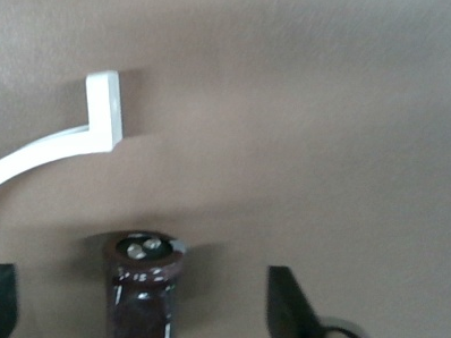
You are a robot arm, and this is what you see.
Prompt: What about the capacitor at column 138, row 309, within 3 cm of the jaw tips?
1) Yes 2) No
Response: 1)

